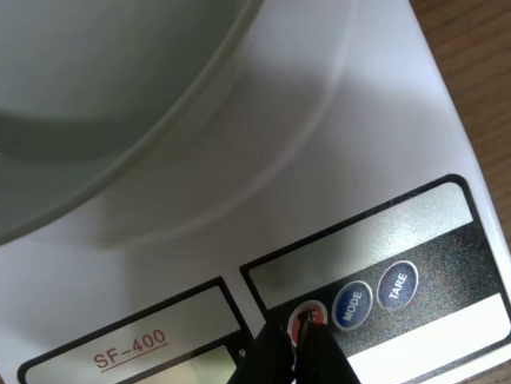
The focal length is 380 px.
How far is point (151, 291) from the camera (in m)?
0.108
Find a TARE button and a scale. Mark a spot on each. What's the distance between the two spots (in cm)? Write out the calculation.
TARE button: pixel (397, 284), depth ≈ 11.1 cm
Scale: pixel (313, 206), depth ≈ 10.7 cm
Gap in the image plane ≈ 3.3 cm
Depth gap = 11.1 - 10.7 = 0.4 cm
Straight-line distance = √(gap in the image plane² + depth gap²) = √(3.3² + 0.4²) = 3.3 cm
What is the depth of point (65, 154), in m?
0.095
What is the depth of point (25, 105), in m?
0.095
